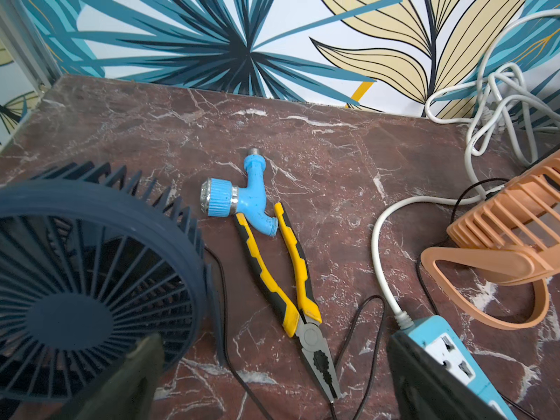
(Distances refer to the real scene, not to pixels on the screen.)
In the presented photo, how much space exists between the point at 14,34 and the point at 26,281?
408mm

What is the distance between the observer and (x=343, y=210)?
0.30 metres

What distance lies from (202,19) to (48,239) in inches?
13.70

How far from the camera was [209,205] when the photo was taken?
0.771ft

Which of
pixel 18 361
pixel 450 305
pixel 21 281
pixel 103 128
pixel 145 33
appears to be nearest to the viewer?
pixel 21 281

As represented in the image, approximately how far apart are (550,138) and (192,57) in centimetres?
63.6

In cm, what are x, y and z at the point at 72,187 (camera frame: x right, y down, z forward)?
(-9.2, -0.9, 10.1)

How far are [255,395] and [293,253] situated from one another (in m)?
0.12

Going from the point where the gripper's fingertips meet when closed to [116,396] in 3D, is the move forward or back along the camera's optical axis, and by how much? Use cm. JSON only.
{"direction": "back", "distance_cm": 2.8}

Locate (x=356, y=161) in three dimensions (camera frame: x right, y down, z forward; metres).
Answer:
(0.112, -0.066, 0.351)

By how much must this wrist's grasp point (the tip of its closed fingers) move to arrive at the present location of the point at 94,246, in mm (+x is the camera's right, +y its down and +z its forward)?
(-83, -35, 11)

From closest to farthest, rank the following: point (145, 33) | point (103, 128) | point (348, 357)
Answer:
point (348, 357), point (103, 128), point (145, 33)

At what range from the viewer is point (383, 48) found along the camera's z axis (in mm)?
377

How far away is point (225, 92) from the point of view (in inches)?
15.02

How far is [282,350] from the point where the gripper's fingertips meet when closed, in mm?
130

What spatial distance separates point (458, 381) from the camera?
70 mm

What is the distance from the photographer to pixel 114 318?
0.396 feet

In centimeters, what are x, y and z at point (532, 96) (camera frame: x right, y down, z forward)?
(42.5, -17.9, 40.8)

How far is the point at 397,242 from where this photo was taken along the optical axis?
11.39 inches

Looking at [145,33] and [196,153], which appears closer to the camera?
[196,153]

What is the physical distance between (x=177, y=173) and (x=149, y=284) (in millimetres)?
191

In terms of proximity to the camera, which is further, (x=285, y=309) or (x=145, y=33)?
(x=145, y=33)

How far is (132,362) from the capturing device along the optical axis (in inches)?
2.98

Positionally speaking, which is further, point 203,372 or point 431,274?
point 431,274

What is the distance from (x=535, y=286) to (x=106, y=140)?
548mm

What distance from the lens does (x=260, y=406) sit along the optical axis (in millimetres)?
185

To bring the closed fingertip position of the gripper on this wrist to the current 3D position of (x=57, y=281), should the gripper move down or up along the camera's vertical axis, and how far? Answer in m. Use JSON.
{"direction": "up", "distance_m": 0.019}
